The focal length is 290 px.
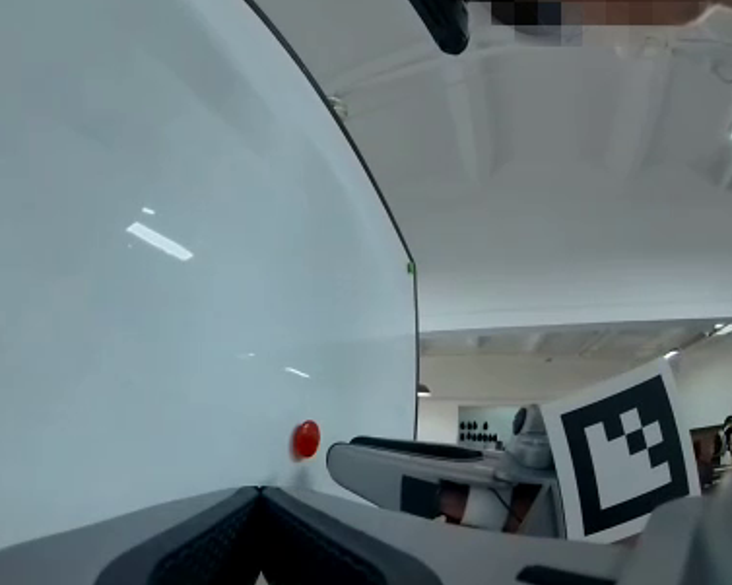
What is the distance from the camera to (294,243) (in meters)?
0.239

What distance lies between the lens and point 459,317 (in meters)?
2.605

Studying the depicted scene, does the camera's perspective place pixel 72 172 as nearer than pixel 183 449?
Yes

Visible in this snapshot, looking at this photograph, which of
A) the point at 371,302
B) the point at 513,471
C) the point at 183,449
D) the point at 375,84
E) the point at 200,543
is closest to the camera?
the point at 200,543

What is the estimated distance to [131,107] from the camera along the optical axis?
4.27 inches

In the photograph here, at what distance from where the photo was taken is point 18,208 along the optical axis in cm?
5.6

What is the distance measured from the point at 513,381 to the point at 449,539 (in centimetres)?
638.0

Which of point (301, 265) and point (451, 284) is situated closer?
point (301, 265)

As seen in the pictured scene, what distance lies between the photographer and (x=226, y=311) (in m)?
0.152

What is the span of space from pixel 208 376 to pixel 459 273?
272.6cm

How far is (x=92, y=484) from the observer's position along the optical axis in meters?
0.062

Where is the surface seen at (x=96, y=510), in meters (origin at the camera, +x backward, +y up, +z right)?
(-0.060, -0.082, -0.097)

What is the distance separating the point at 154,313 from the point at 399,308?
0.494m

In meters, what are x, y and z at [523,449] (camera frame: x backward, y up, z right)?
(-0.138, -0.075, 0.085)

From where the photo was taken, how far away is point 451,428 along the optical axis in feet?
18.904

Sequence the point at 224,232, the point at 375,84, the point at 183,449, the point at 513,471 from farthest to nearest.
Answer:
the point at 375,84 > the point at 224,232 > the point at 513,471 > the point at 183,449

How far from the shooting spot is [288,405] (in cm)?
19.5

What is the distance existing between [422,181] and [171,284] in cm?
237.5

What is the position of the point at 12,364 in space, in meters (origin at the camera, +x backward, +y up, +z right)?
(-0.047, -0.019, -0.110)

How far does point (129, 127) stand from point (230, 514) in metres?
0.176

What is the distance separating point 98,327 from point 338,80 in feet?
6.101

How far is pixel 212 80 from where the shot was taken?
0.173 m

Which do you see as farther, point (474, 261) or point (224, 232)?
point (474, 261)
